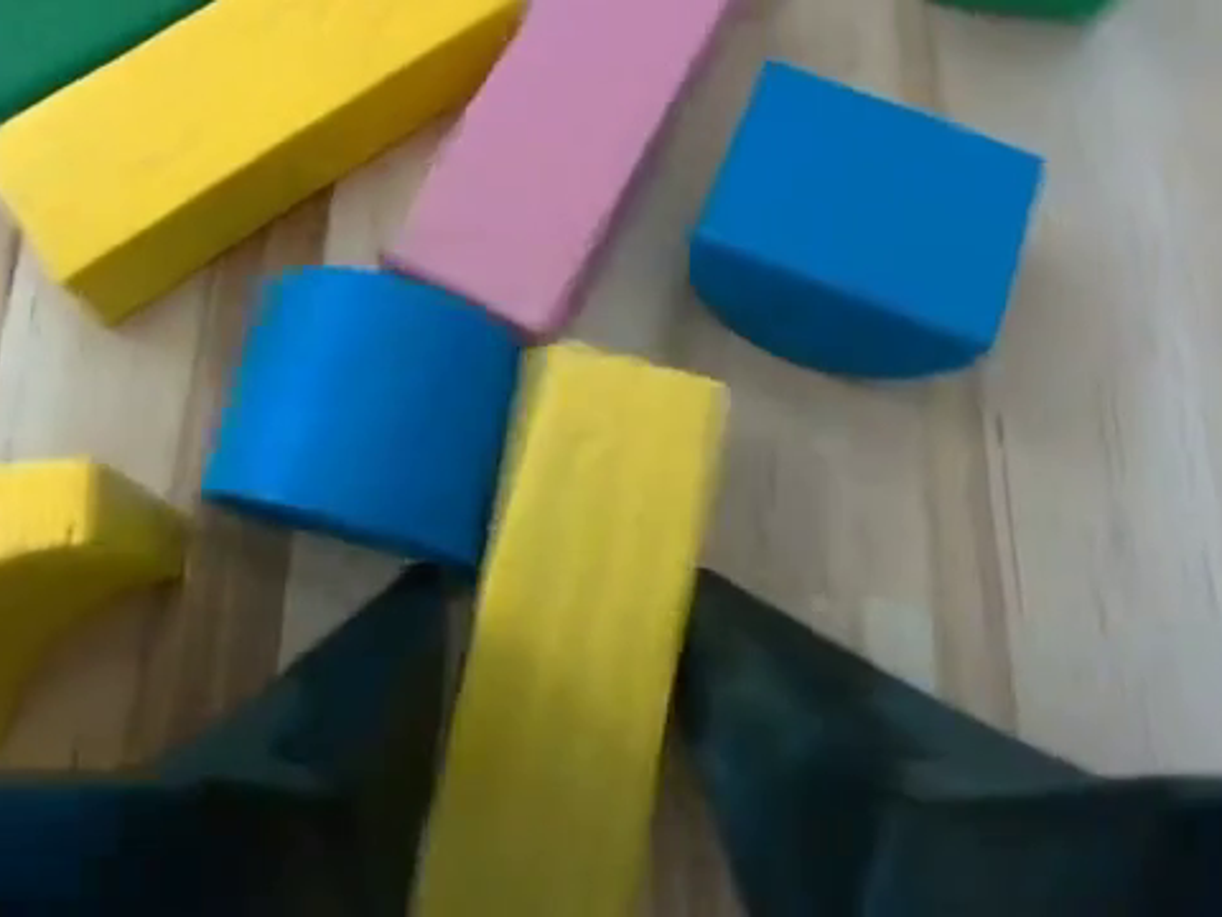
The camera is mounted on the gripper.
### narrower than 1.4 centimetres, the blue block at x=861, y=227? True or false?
False.

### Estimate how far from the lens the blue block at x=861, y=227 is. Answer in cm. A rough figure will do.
9 centimetres.

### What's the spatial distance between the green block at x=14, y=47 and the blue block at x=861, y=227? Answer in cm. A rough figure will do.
10 centimetres.

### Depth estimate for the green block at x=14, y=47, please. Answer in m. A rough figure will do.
0.10 metres.

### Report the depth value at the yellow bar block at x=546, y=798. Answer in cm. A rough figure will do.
8 centimetres.

